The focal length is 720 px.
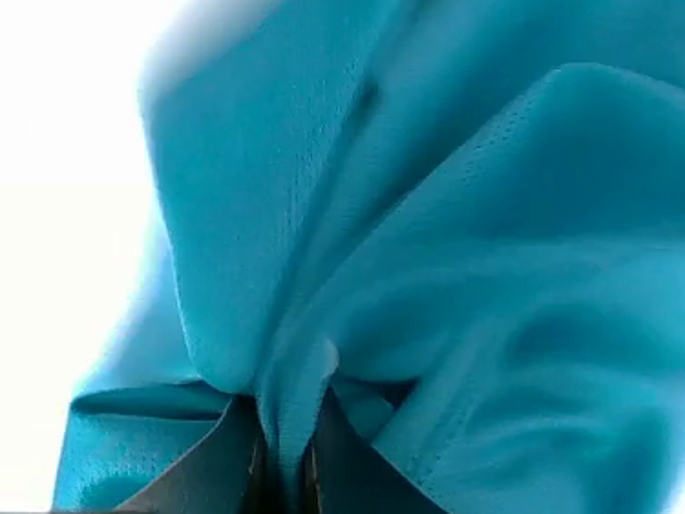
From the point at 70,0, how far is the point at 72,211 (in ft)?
0.238

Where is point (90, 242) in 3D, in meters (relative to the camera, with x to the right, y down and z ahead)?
(-0.093, -0.005, 0.259)

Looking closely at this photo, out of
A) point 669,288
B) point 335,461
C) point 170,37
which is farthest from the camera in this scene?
point 170,37

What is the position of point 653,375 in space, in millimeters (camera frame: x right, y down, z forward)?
(94, 36, 221)

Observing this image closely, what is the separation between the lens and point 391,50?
0.602ft

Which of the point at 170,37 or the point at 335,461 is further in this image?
the point at 170,37

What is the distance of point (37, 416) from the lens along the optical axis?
0.904 ft

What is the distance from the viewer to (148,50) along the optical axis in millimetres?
244

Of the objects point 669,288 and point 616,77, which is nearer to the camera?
point 616,77

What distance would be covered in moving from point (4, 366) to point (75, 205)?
0.240ft

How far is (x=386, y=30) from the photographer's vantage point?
0.600 ft

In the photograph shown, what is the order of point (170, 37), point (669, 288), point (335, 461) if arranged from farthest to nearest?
point (170, 37)
point (669, 288)
point (335, 461)

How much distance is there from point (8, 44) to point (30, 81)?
0.014 metres

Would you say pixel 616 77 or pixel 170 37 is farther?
pixel 170 37

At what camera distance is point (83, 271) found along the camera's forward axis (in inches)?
10.31

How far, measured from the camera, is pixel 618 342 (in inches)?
8.33

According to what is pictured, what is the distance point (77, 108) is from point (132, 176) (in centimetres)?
3.0

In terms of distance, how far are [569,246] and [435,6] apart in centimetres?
7.2

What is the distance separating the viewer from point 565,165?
193 millimetres

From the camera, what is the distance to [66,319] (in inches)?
10.48

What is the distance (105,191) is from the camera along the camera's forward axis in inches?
10.04

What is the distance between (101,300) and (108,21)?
0.100 metres

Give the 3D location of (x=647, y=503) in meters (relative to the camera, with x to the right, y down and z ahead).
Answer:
(0.099, 0.081, 0.234)
